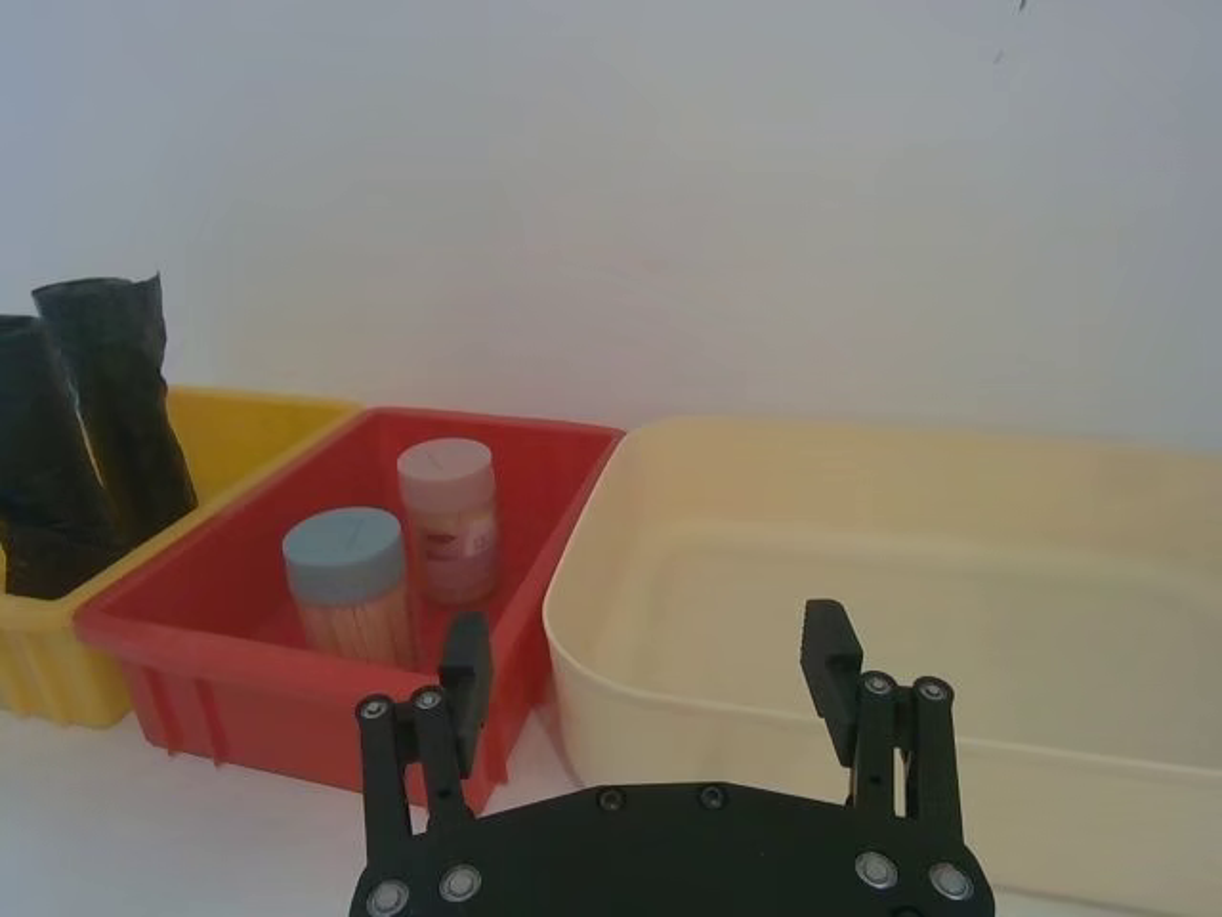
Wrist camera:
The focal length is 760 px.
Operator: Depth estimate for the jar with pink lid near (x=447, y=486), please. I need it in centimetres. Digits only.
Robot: 38.0
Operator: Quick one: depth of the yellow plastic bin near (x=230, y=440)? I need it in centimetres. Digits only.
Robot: 53.0
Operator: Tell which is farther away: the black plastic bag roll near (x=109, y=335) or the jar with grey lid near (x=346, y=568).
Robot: black plastic bag roll
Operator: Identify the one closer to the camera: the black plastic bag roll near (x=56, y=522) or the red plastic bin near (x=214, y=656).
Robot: red plastic bin
